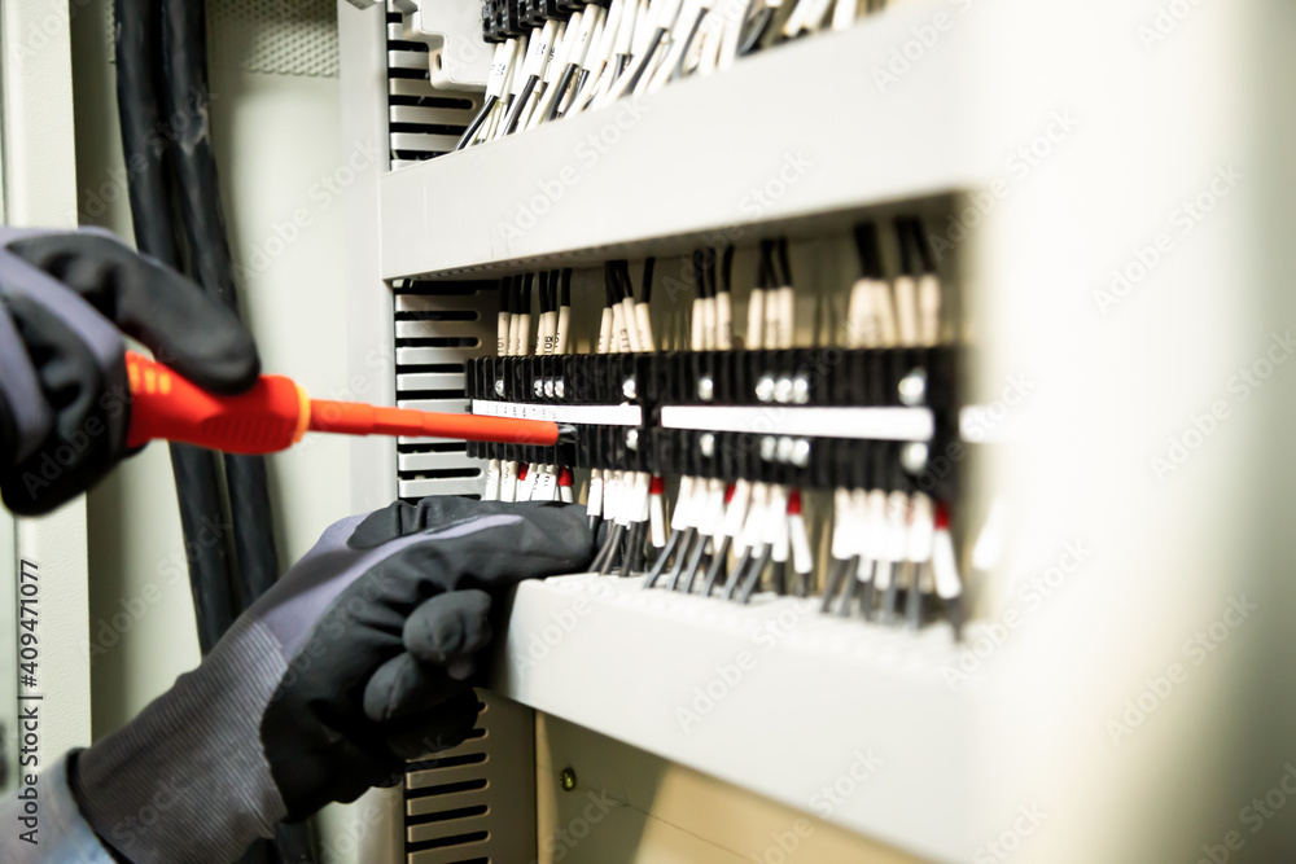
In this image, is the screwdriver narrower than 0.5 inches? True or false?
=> false
